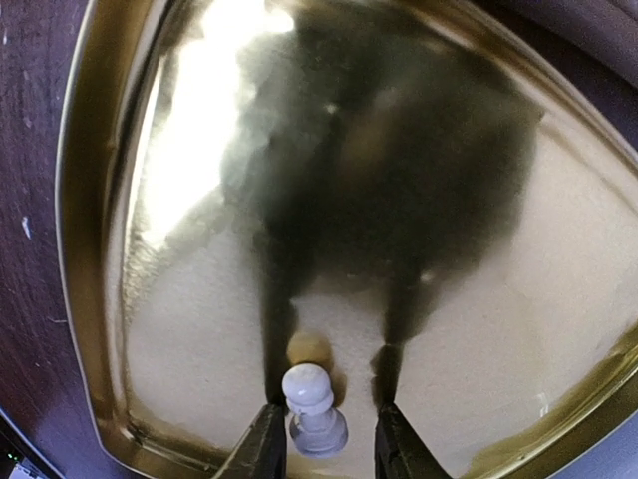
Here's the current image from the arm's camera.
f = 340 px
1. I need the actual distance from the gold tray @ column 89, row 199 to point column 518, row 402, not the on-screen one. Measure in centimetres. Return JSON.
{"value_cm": 12.8}
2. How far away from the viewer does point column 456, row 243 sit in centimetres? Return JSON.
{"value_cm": 6.1}
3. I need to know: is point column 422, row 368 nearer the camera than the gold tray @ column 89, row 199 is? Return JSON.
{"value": false}
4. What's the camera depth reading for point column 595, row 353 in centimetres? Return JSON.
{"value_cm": 7.6}
